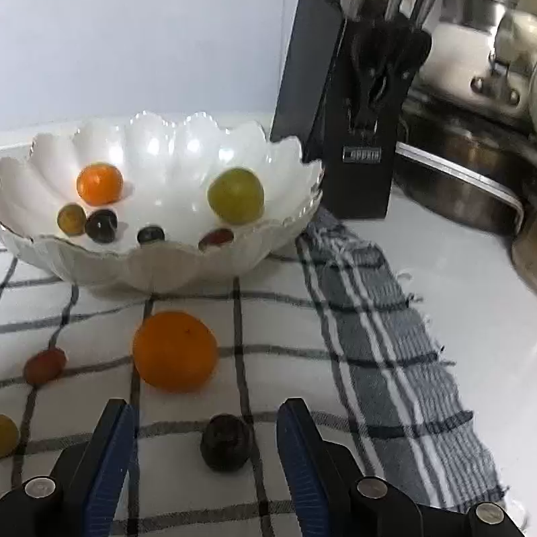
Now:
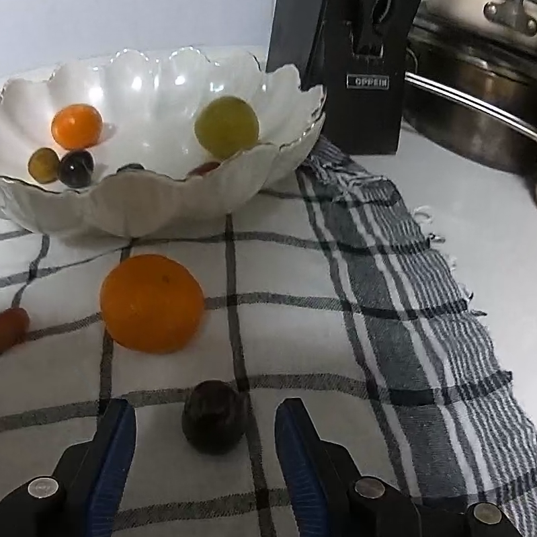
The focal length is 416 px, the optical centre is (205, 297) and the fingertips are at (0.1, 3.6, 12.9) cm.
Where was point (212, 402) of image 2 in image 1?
[225, 431]
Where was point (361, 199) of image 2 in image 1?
[351, 264]
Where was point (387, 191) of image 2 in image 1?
[374, 256]
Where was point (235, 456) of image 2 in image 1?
[242, 474]
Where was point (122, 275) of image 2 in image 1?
[151, 328]
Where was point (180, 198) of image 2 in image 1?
[200, 264]
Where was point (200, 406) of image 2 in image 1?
[215, 435]
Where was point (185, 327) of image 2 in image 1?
[202, 371]
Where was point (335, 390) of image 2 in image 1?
[323, 425]
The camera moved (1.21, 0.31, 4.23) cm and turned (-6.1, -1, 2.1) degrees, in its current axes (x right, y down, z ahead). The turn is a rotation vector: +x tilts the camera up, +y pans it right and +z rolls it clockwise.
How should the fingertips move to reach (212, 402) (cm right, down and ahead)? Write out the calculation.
In image 1: (225, 431)
Lens distortion: small
Without the rotation = (225, 431) rotated by (6.1, 1, -2.1) degrees = (236, 383)
Shift in x = 236 − 212 = 24 px
Pixels from centre = 236 − 205 = 31 px
Depth = (focal length × move right − pixels from centre × move ahead) ÷ shift = (416 × 1.21 − 31 × 4.23) ÷ 24 = (503.36 − 131.13) ÷ 24 = 372.23 ÷ 24 = 15.5 cm
Right of the camera = (x − centre x) × depth ÷ focal length = (212 − 205) × 15.5 ÷ 416 = 0.3 cm
Down from the camera = (y − centre y) × depth ÷ focal length = (402 − 297) × 15.5 ÷ 416 = 3.9 cm
From the fingertips = (right, down, depth) − fingertips = (0.3, 3.9, 15.5) − (0.1, 3.6, 12.9) = (0.2, 0.3, 2.6) cm
Between the fingers? no
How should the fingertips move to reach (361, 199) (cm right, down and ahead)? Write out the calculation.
In image 1: (351, 264)
Lens distortion: too large to triangulate
Estimated depth ≈ 27.8 cm
Right of the camera ≈ 11.2 cm
Down from the camera ≈ -7.0 cm
From the fingertips = (right, down, depth) − fingertips = (11.2, -7.0, 27.8) − (0.1, 3.6, 12.9) = (11.1, -10.6, 14.9) cm
Between the fingers? no
